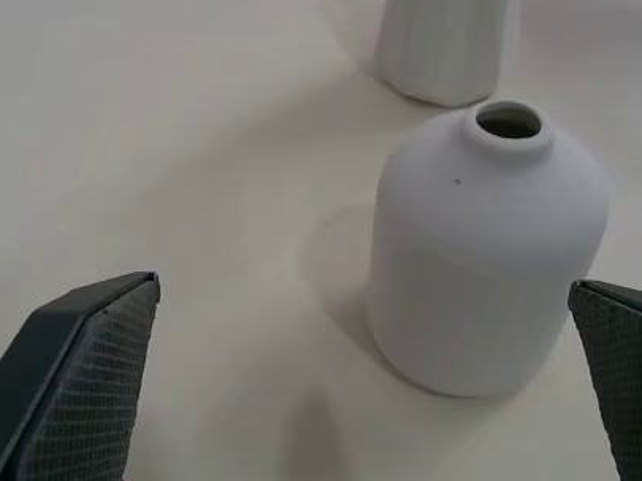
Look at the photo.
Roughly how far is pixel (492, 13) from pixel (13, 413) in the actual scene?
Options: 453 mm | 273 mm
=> 273 mm
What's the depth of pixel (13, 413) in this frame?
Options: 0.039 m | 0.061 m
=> 0.061 m
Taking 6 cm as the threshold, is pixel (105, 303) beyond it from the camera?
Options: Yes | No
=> Yes
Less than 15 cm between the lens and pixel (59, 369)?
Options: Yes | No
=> Yes
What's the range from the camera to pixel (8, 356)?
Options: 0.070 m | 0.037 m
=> 0.070 m
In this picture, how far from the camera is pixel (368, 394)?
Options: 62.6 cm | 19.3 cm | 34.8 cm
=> 19.3 cm
